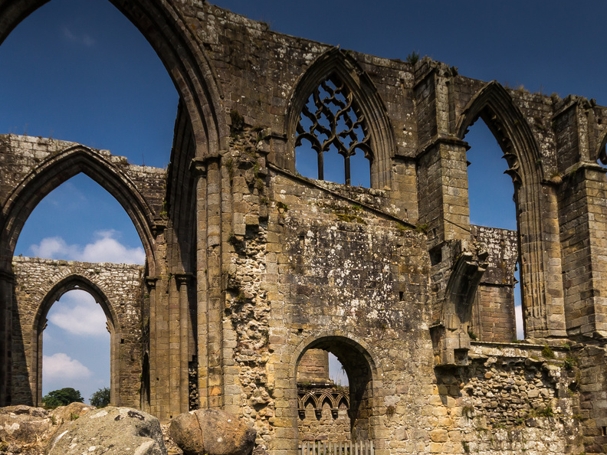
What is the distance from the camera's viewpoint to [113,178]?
71.1ft

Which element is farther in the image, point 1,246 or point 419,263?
point 1,246

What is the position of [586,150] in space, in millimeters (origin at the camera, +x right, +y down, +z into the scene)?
(6515, -1773, 16759)

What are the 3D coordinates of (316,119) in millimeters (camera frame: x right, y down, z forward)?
(305, -2233, 15773)

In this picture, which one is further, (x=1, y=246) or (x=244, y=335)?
(x=1, y=246)

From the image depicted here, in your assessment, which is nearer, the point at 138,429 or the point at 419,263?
the point at 138,429

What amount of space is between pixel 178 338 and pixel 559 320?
9.22 m

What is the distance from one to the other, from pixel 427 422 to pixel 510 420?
196 centimetres

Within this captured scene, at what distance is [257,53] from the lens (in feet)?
49.2

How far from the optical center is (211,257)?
13698mm

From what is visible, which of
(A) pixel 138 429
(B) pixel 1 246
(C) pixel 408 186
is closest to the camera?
(A) pixel 138 429

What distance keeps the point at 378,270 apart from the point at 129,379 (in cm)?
1405

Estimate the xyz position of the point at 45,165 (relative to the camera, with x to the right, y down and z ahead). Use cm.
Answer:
(-693, -165, 2098)

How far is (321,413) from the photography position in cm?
2295

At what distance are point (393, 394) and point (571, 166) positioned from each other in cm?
701

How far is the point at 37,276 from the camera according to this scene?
27.0 metres

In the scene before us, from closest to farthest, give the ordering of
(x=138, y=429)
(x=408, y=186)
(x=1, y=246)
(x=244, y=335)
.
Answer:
(x=138, y=429), (x=244, y=335), (x=408, y=186), (x=1, y=246)

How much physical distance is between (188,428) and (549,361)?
11.9m

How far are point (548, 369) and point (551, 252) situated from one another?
300 cm

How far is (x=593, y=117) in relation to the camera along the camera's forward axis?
17.5 m

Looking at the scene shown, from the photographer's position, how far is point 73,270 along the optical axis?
2719cm

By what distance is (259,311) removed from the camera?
43.6ft

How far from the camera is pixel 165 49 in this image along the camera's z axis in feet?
48.0
